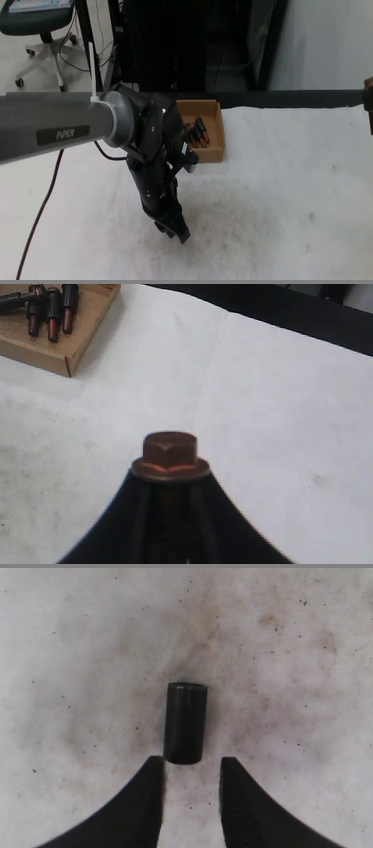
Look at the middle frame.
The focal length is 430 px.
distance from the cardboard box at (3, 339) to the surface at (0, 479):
14.5cm
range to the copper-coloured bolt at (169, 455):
11.3cm
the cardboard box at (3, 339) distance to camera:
44.6cm
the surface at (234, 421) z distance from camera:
48.1cm
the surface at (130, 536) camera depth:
8.4cm
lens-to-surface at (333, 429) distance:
49.3cm
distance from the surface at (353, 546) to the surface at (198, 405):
20.6cm
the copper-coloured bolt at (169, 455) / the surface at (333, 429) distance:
41.6cm
